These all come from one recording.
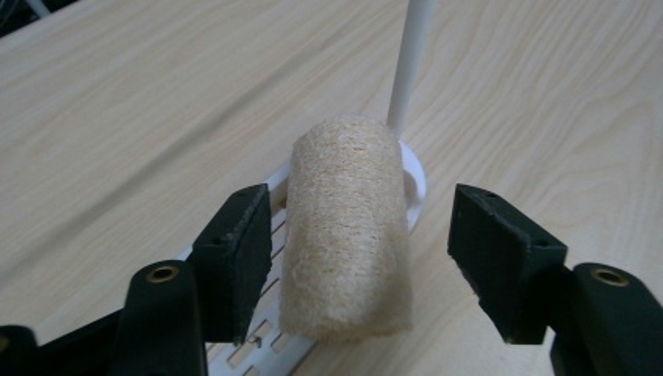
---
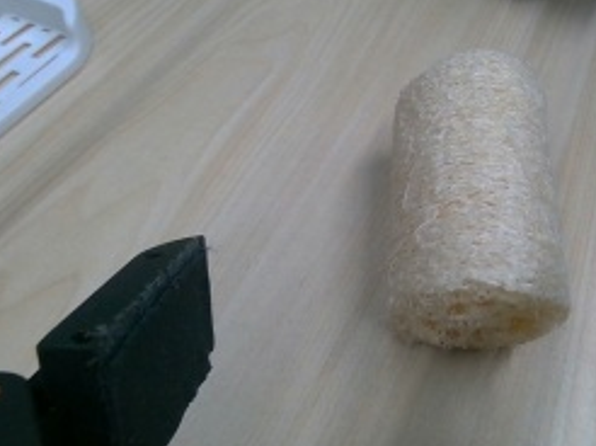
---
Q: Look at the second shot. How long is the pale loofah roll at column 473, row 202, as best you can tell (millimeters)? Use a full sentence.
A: The estimate for the length of the pale loofah roll at column 473, row 202 is 85 millimetres.
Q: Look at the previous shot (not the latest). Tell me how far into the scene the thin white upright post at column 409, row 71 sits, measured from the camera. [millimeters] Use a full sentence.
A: Seen from the camera, the thin white upright post at column 409, row 71 lies at a depth of 124 millimetres.
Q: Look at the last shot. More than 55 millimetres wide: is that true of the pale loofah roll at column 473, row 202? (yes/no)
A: No.
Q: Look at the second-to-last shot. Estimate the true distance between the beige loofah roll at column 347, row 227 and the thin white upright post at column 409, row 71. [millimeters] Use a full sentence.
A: As the crow flies, the beige loofah roll at column 347, row 227 to the thin white upright post at column 409, row 71 is 62 millimetres.
